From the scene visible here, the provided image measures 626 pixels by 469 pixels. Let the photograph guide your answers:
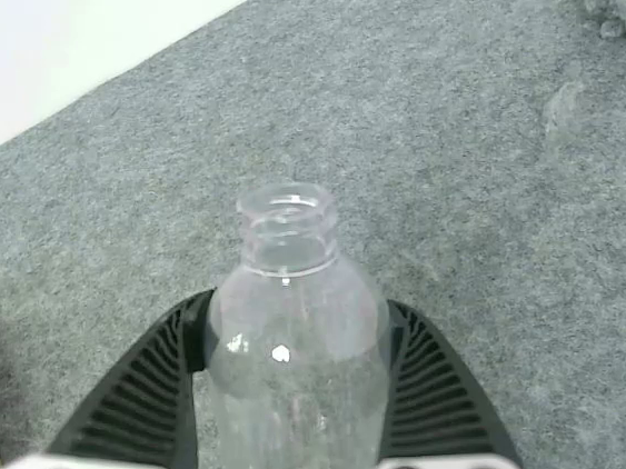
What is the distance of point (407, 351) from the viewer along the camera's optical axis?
11.0cm

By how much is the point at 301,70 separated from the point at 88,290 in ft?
0.677

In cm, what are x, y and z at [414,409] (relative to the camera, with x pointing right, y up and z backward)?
(1.9, -3.2, -9.3)

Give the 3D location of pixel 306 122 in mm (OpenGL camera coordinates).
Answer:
(-4, 74, -332)

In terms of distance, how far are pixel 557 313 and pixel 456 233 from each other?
6.2 cm

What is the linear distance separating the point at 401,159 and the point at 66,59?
29.7cm

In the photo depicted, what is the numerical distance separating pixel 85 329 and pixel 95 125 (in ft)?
0.570

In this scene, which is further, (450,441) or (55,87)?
(55,87)

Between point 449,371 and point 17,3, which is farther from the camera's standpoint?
point 17,3

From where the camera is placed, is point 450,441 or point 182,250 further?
point 182,250

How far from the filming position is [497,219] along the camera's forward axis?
0.854 ft

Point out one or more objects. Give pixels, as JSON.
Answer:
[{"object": "bottle", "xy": [290, 229]}]

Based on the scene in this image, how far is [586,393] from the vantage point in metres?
0.203

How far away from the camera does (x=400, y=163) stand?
0.969ft

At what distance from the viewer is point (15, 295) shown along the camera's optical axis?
0.320 meters

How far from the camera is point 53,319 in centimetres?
30.3

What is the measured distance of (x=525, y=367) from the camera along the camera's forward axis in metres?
0.219

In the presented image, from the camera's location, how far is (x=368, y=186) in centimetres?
29.2
